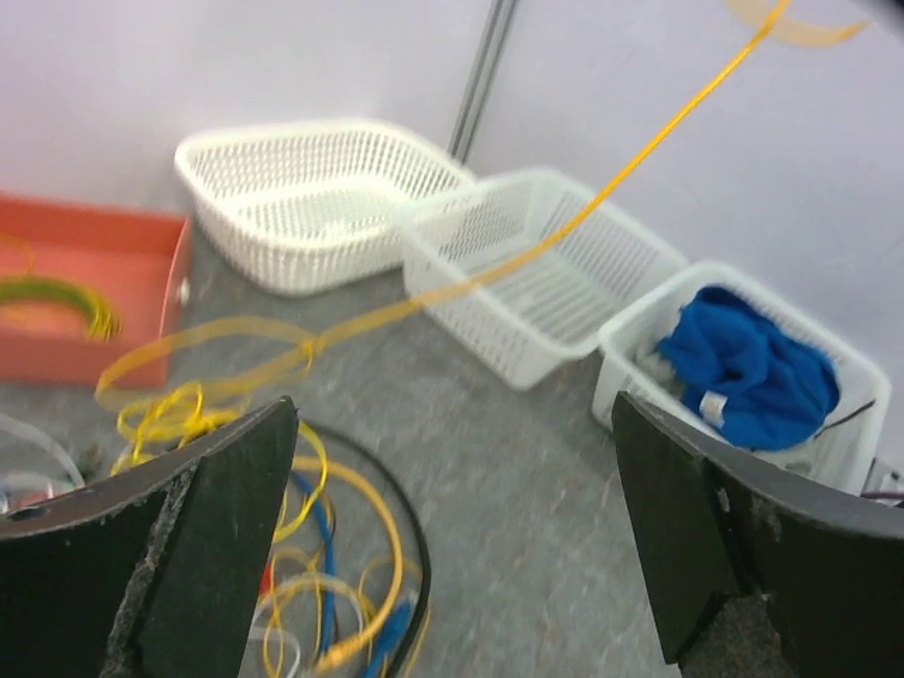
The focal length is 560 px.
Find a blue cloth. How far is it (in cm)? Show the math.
Pixel: (760, 387)
Endpoints: (676, 328), (819, 427)
Span in pixels = √((819 − 676)² + (427 − 328)²) = 174 px
Real span ≈ 16.8 cm
Depth = focal length × real span ÷ span in pixels = 560 × 16.8 ÷ 174 = 54.1 cm
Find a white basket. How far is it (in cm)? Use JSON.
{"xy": [297, 201], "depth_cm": 74.5}
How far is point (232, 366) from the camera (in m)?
0.516
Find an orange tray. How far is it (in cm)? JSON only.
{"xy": [130, 254], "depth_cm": 57.2}
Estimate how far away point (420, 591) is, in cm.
41.3
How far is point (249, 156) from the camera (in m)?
0.688
